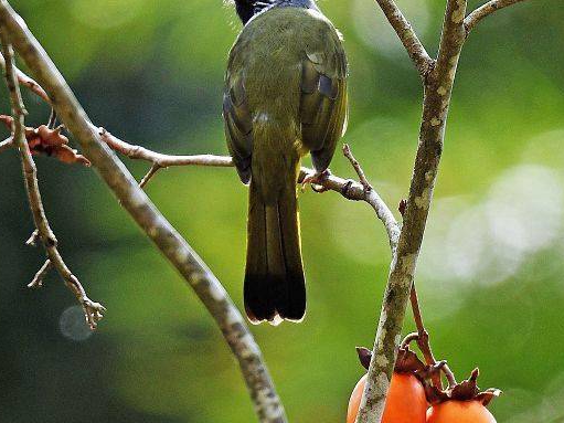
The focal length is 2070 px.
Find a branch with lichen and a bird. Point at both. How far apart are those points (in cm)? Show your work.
Branch with lichen: at (36, 198), depth ≈ 77.6 cm
Bird: at (280, 123), depth ≈ 127.7 cm
Difference across the image ≈ 6.7 cm
Depth difference = 127.7 - 77.6 = 50.1 cm
Straight-line distance = sqrt(difference across the image^2 + depth difference^2) = sqrt(6.7^2 + 50.1^2) = 50.5 cm
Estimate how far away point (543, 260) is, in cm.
118.4
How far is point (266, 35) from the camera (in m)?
1.358
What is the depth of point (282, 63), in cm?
132.5
